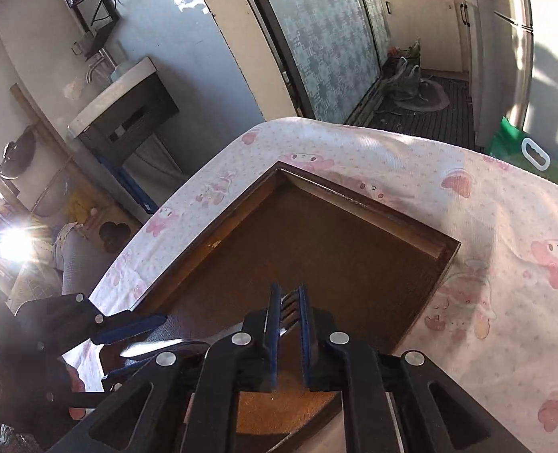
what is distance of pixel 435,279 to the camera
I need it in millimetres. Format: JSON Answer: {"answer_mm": 117}
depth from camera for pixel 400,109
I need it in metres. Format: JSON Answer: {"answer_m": 1.171}
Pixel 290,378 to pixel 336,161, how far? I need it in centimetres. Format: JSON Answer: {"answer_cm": 20.1}
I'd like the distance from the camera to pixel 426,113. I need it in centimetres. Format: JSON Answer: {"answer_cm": 108.2}
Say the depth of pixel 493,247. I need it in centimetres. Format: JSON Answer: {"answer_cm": 12.6}
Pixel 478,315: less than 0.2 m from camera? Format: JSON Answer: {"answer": true}
